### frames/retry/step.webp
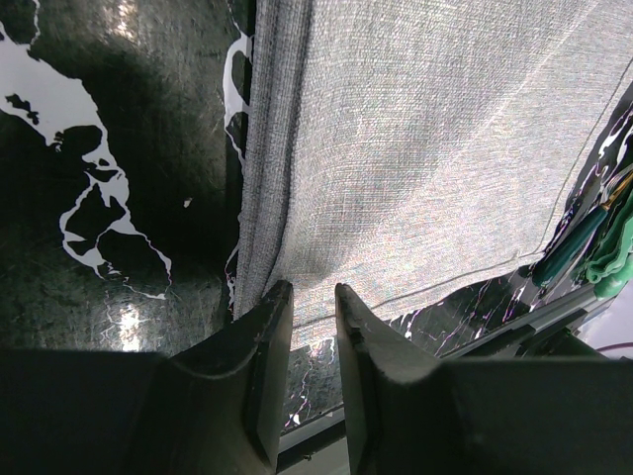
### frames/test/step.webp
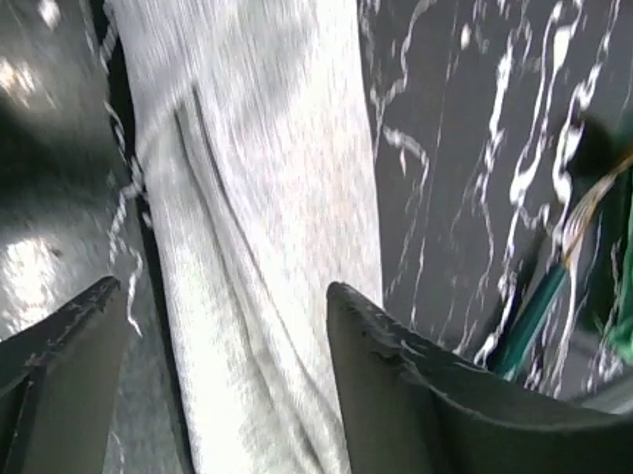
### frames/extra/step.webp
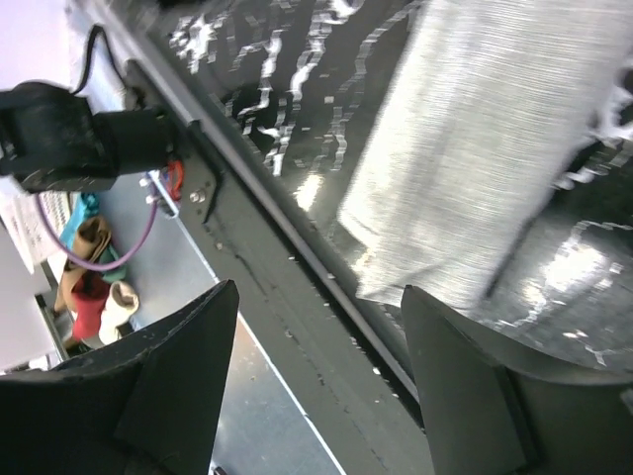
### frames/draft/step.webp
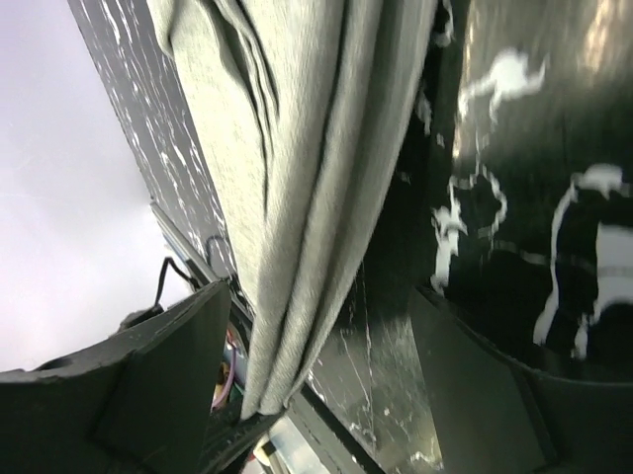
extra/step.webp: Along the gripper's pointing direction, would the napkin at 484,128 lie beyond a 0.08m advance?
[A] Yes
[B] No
B
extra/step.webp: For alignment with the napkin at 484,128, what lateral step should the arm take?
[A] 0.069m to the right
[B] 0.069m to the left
A
